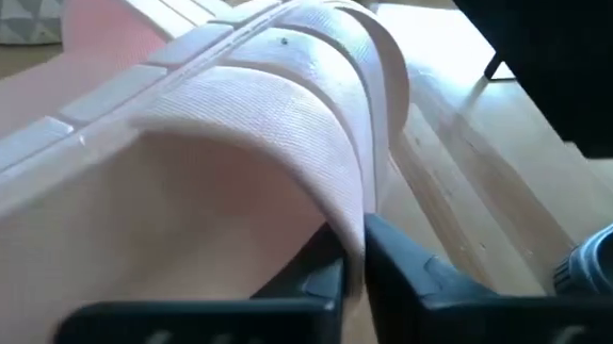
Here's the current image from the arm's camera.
what depth is pixel (328, 172) at
(in cm) Leave out the unit.
8.6
distance from camera to pixel (561, 117)? (in cm) Leave out the unit.
11.3
closer to camera: pixel (76, 38) or pixel (295, 274)?
pixel (295, 274)
Pixel (425, 66) is how far from the camera? (in cm) Leave out the unit.
29.7
Please determine whether pixel (414, 68) is closer to the camera than pixel (548, 305). Yes or no?
No.
